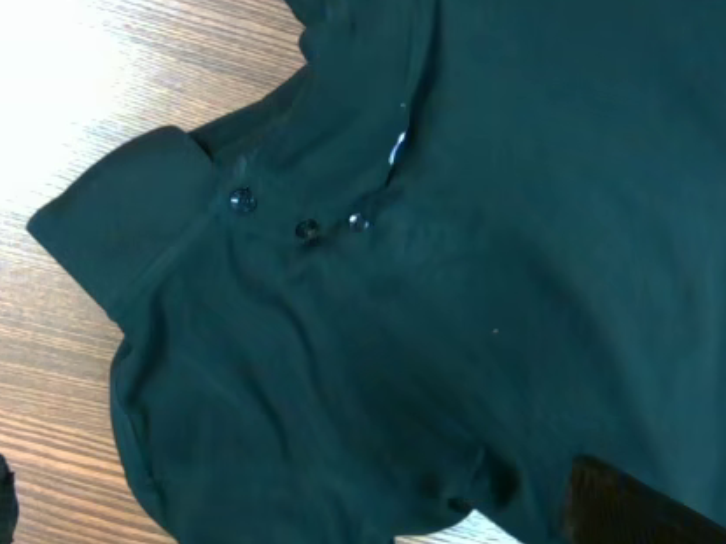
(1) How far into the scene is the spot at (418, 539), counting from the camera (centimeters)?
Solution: 38.0 centimeters
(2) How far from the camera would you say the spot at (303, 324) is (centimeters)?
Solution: 32.5 centimeters
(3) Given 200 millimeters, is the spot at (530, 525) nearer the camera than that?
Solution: no
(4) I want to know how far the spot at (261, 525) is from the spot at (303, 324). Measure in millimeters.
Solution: 130 millimeters
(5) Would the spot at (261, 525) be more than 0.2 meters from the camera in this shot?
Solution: yes
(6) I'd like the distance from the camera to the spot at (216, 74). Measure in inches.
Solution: 11.5 inches
